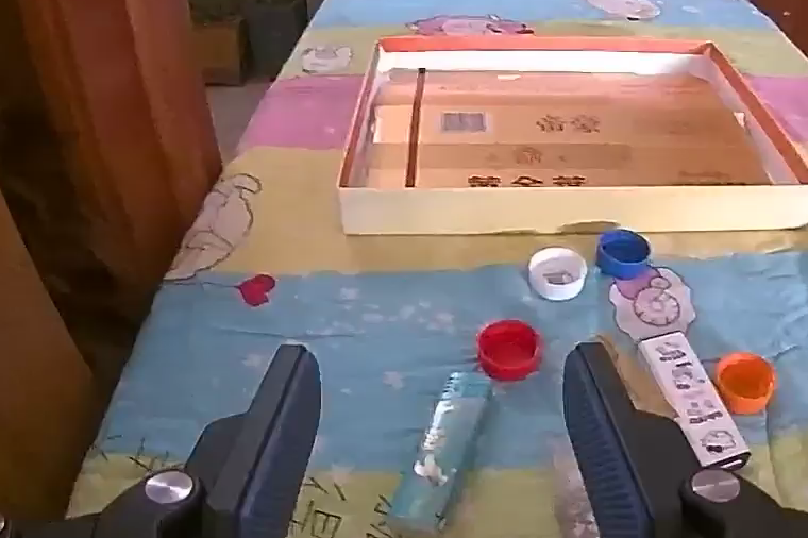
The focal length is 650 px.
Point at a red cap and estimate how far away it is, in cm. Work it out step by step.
Position in the image: (506, 348)
Edge pixels: (476, 350), (541, 350)
Size in pixels = 541 - 476 = 65 px
Physical size ≈ 3.2 cm
Depth = focal length × physical size / size in pixels = 650 × 3.2 / 65 = 32.0 cm
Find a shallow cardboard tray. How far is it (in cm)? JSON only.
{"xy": [506, 132], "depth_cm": 46.9}
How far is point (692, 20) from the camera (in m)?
0.690
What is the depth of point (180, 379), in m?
0.292
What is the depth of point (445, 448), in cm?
25.8
